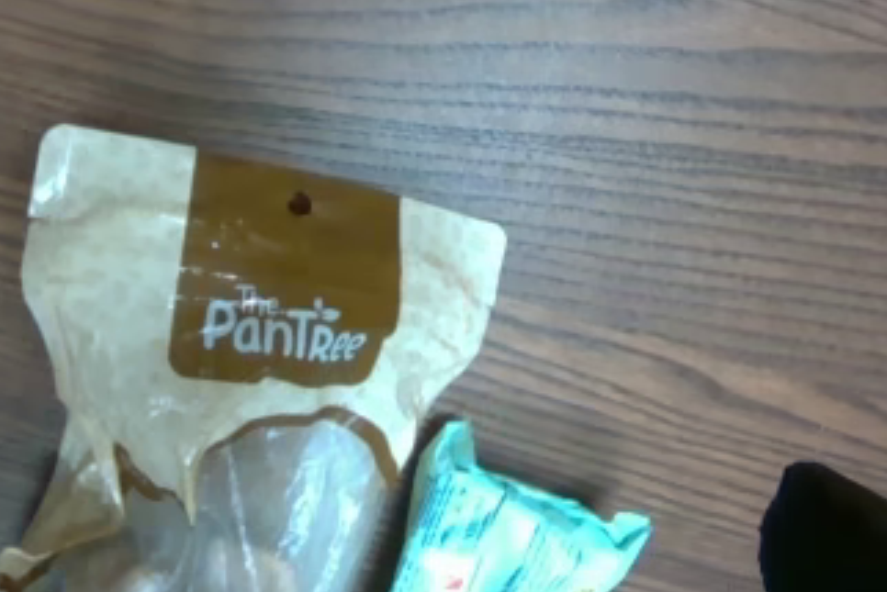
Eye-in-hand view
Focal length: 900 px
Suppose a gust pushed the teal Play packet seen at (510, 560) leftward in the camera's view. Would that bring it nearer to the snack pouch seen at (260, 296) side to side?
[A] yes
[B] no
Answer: [A] yes
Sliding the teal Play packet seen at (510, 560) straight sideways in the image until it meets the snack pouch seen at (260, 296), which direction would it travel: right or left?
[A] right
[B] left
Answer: [B] left
